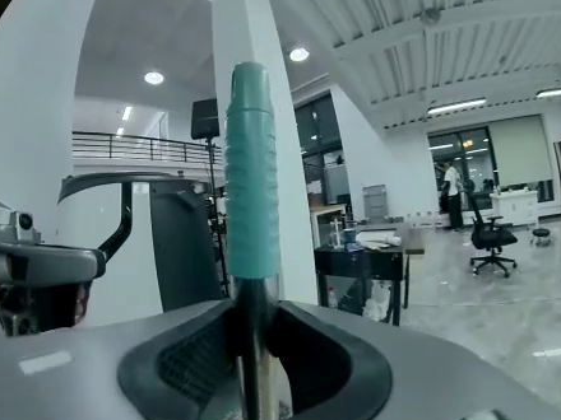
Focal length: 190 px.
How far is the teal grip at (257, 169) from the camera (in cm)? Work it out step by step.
Real span ≈ 2.3 cm
Opposite edges: (225, 171), (275, 169)
Span in pixels = √((275 - 225)² + (171 - 169)²) = 50 px
Depth = focal length · real span / span in pixels = 190 · 2.3 / 50 = 8.7 cm
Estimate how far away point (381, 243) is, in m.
0.96
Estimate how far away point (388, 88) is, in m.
2.65
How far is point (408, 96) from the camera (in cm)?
276.9
